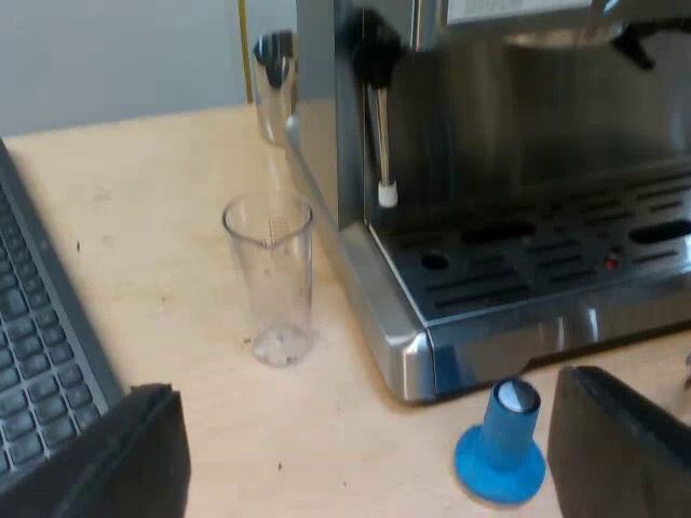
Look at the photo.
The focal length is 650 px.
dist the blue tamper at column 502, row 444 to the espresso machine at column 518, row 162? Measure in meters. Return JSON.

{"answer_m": 0.221}

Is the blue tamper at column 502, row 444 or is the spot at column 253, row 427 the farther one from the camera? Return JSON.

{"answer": "spot at column 253, row 427"}

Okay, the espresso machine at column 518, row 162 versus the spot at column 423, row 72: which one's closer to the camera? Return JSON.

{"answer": "spot at column 423, row 72"}

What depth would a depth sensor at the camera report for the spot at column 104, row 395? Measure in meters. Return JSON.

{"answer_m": 0.400}

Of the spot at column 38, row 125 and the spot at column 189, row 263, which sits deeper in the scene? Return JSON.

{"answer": "spot at column 38, row 125"}

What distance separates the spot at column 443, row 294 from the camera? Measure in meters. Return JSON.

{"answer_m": 0.411}

